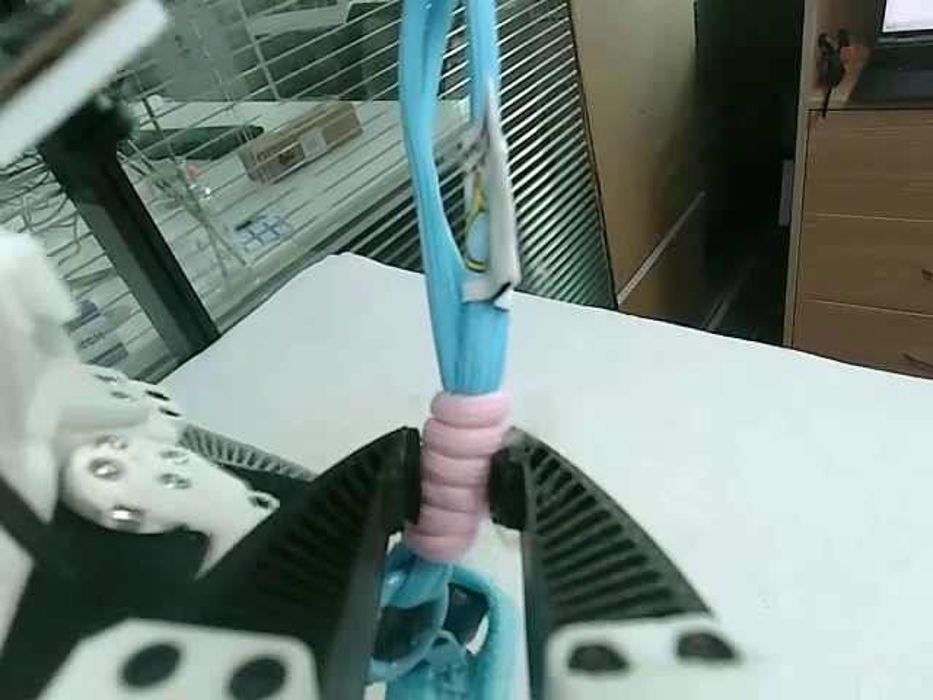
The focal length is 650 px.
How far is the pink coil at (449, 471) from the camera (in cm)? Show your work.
Real size ≈ 1.3 cm
Edges: (420, 464), (488, 481)
Size in the image = sqrt((488 - 420)^2 + (481 - 464)^2) = 70 px
Depth = focal length * real size / size in the image = 650 * 1.3 / 70 = 12.1 cm
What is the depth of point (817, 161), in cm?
110.5
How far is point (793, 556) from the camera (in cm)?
36.5
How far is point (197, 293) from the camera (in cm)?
71.6
